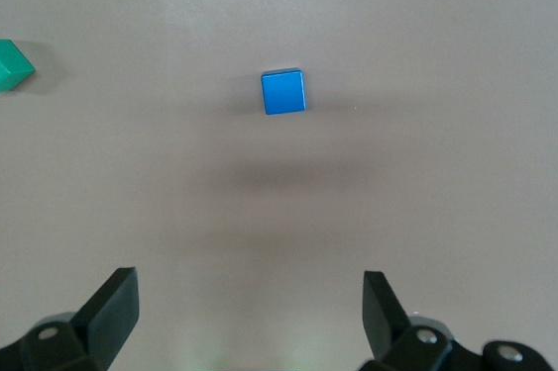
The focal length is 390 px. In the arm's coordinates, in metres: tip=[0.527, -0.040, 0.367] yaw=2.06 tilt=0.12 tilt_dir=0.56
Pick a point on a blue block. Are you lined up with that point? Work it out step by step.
Blue block: at (283, 90)
Where the gripper would land: (266, 119)
Gap right in the picture ≈ 0.023 m
Gap up in the picture ≈ 0.044 m
Picture right, in the arm's axes = (cos(yaw), sin(yaw)) = (cos(2.06), sin(2.06)) = (-0.470, 0.883)
Picture up, in the arm's axes = (-sin(yaw), cos(yaw)) = (-0.883, -0.470)
Move = gap right × picture right + gap up × picture up = 0.023 × (-0.470, 0.883) + 0.044 × (-0.883, -0.470) = (-0.050, 0.000) m
Target = tip + move = (0.527, -0.040) + (-0.050, 0.000) = (0.477, -0.040) m
Distance to move = √((-0.050)² + 0.000²) = 0.050 m
Lined up (within 0.02 m)? 0.050 ≥ 0.02, so no
